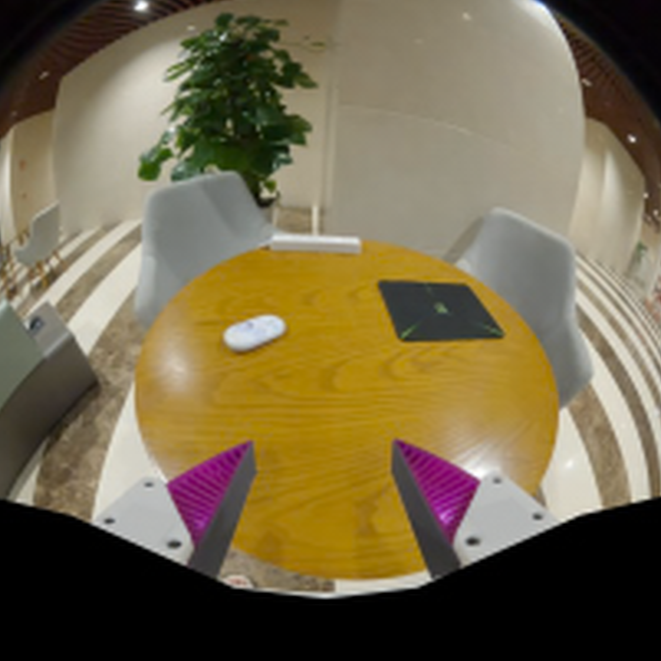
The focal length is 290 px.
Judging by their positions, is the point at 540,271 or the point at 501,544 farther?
the point at 540,271

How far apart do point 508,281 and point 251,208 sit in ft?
3.942

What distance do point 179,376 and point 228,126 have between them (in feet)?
5.280

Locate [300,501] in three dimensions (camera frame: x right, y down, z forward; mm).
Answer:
(-32, 190, 279)

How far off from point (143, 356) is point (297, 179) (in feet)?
11.147

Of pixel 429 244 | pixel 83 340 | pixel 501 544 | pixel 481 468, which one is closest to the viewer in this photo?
pixel 501 544

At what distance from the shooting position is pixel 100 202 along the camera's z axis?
2905 mm

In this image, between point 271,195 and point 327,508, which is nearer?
point 327,508

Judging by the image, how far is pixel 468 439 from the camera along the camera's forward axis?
1.133 feet

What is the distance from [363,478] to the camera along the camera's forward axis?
1.000ft

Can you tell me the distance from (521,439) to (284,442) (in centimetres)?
34.6

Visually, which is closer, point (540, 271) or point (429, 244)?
point (540, 271)

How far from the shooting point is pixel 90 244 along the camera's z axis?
2719mm

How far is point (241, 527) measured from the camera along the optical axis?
0.811 feet

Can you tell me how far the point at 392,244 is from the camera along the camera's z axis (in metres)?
0.810

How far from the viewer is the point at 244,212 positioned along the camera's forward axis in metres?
1.201

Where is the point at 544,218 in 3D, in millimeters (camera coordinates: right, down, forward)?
(1158, -613, 1135)

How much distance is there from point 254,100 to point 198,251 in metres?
0.880

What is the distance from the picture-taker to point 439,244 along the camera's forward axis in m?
1.253

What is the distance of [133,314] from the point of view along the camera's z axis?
1.710 metres

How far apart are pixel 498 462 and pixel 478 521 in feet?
1.065

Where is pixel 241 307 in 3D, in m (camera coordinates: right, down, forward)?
(-0.172, -0.045, 0.541)

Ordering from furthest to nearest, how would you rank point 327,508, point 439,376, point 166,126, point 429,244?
1. point 166,126
2. point 429,244
3. point 439,376
4. point 327,508
